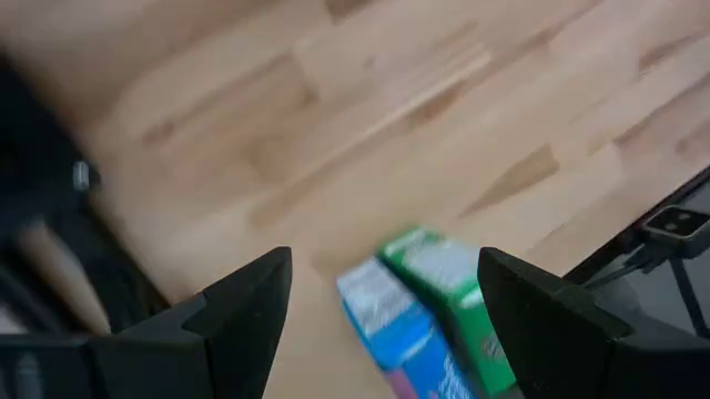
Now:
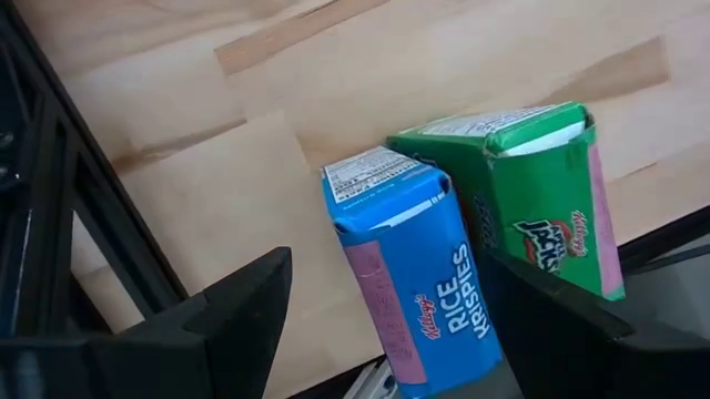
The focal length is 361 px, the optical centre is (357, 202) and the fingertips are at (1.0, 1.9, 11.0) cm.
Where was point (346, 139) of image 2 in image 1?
[347, 251]
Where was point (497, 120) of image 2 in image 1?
[456, 272]
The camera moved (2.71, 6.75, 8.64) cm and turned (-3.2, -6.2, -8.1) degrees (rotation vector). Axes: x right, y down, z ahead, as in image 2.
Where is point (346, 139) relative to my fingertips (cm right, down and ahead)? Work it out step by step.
Same point in image 1: (347, 251)
Lens distortion: small
Corrected for the turn = (347, 251) rotated by (3.2, 6.2, 8.1) degrees = (381, 232)
Disparity in y = 232 - 139 = 93 px
Pixels from centre = 232 - 202 = 30 px
Depth = (focal length * move down - pixels from centre * move ahead) / disparity = (361 * 6.75 - 30 * 8.64) / 93 = (2436.75 - 259.2) / 93 = 2177.55 / 93 = 23.4 cm
Right of the camera = (x - centre x) * depth / focal length = (346 - 357) * 23.4 / 361 = -0.7 cm
Down from the camera = (y - centre y) * depth / focal length = (139 - 202) * 23.4 / 361 = -4.1 cm
From the fingertips = (right, down, depth) - fingertips = (-0.7, -4.1, 23.4) - (1.0, 1.9, 11.0) = (-1.7, -6.0, 12.4) cm
Between the fingers? no
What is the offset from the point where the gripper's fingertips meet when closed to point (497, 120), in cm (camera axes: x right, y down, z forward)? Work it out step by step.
Same point in image 1: (456, 272)
Lens distortion: small
Corrected for the turn = (456, 272) rotated by (3.2, 6.2, 8.1) degrees = (488, 270)
Disparity in y = 270 - 120 = 150 px
Pixels from centre = 270 - 202 = 68 px
Depth = (focal length * move down - pixels from centre * move ahead) / disparity = (361 * 6.75 - 68 * 8.64) / 150 = (2436.75 - 587.52) / 150 = 1849.23 / 150 = 12.3 cm
Right of the camera = (x - centre x) * depth / focal length = (497 - 357) * 12.3 / 361 = 4.8 cm
Down from the camera = (y - centre y) * depth / focal length = (120 - 202) * 12.3 / 361 = -2.8 cm
From the fingertips = (right, down, depth) - fingertips = (4.8, -2.8, 12.3) - (1.0, 1.9, 11.0) = (3.8, -4.7, 1.3) cm
Between the fingers? no
